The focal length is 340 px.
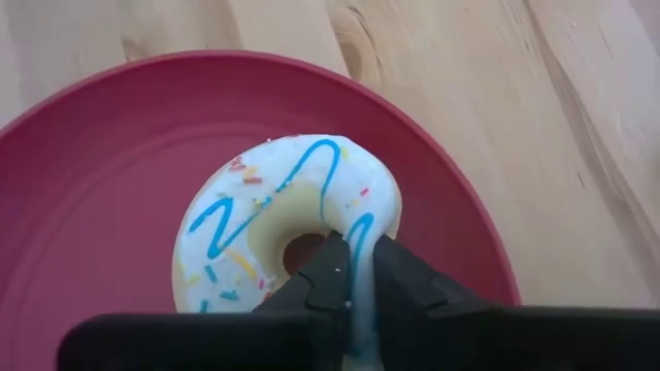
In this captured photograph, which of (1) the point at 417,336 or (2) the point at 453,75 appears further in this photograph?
(2) the point at 453,75

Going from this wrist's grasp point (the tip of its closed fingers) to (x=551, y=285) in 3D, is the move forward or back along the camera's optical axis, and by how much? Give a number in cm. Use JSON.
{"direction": "forward", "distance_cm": 2.0}

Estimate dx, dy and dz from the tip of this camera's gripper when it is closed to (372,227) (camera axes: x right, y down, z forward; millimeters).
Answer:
(2, -7, -12)

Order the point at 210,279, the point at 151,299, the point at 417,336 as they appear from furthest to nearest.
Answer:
the point at 151,299 → the point at 210,279 → the point at 417,336

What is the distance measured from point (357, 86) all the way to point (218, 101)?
0.052m

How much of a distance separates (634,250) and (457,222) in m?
0.084

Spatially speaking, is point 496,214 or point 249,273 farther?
point 496,214

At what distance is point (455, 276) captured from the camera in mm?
110

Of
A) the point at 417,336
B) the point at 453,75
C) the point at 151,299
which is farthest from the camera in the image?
the point at 453,75

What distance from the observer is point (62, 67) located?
14.4 cm

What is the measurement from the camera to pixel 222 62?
11.9 centimetres

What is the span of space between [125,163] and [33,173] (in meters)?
0.028

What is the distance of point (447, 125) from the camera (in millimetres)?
142

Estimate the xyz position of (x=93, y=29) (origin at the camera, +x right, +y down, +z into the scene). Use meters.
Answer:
(-0.105, -0.070, 0.148)

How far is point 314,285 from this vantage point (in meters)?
0.068

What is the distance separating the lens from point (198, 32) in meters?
0.149

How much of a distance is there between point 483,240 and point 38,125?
151 millimetres

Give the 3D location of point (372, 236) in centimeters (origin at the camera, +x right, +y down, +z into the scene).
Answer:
(1.2, 1.4, 9.6)

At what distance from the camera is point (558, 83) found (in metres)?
0.147

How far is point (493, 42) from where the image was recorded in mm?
151

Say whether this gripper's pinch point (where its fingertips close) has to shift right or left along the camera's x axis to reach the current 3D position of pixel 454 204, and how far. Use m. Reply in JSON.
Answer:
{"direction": "right", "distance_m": 0.031}

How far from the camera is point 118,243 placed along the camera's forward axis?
122 mm

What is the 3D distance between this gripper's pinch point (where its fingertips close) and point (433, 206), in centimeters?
2.8

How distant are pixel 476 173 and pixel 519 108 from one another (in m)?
0.036

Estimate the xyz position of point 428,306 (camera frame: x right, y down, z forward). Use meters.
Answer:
(0.018, 0.022, 0.062)

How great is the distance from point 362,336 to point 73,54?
165mm

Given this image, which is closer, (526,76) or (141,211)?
(141,211)
